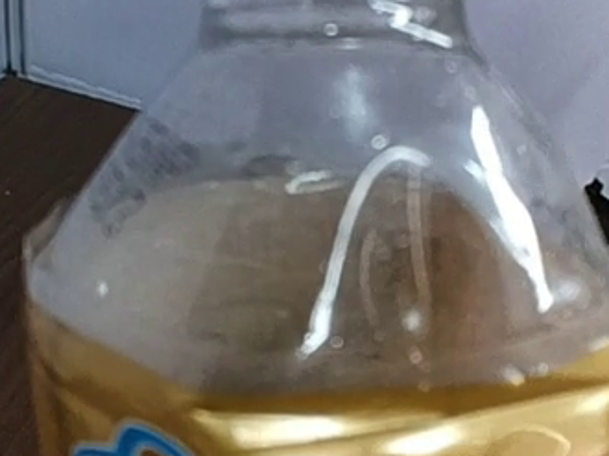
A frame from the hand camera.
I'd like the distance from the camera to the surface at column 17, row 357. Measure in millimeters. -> Looks like 435 millimeters.
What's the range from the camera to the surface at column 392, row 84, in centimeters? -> Approximately 6.0 centimeters.
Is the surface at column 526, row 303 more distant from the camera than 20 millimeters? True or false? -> true
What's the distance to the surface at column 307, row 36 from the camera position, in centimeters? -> 6.0 centimeters, roughly.
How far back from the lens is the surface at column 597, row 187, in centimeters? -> The surface at column 597, row 187 sits about 49.3 centimeters away.
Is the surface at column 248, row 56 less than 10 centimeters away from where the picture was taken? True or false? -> true
